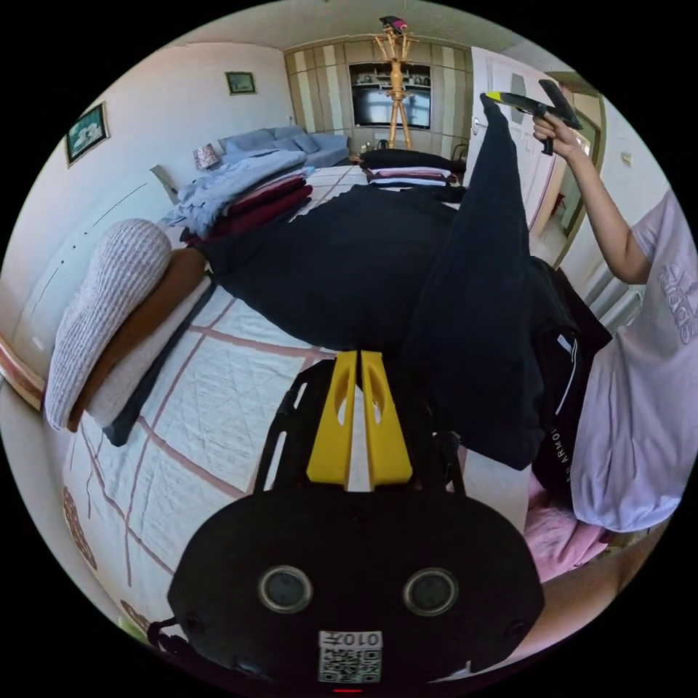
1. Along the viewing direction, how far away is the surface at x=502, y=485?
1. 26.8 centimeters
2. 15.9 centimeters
2.
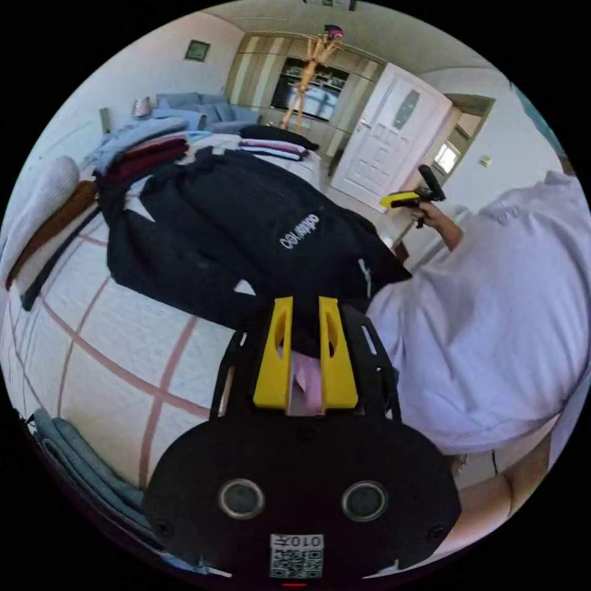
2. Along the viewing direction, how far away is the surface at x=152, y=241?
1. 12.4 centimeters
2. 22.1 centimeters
2.
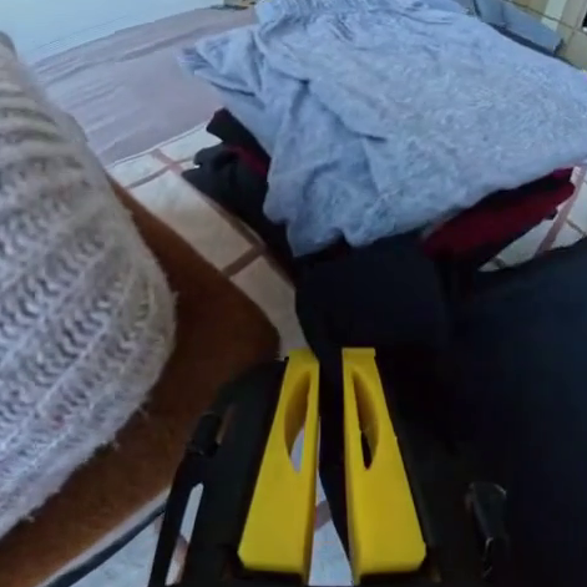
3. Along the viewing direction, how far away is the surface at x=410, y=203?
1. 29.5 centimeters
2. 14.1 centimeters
2.
